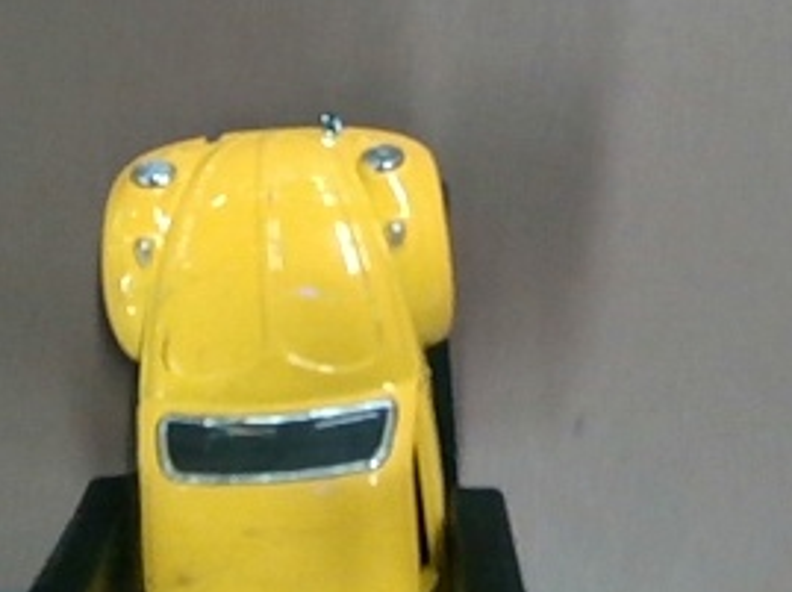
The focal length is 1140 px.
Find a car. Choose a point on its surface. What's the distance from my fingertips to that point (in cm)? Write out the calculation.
Where the fingertips would meet: pixel (303, 549), depth ≈ 16.4 cm
Car: pixel (287, 457), depth ≈ 13.1 cm
Ahead = object depth - fingertip depth = 13.1 - 16.4 = -3.3 cm
Right of the fingertips ≈ 0.0 cm
Down from the fingertips ≈ -2.2 cm
Straight-line distance = √(ahead² + right² + down²) = √((-3.3)² + 0.0² + (-2.2)²) = 4.0 cm
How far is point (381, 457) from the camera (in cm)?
13.3
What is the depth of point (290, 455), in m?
0.131
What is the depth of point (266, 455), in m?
0.131
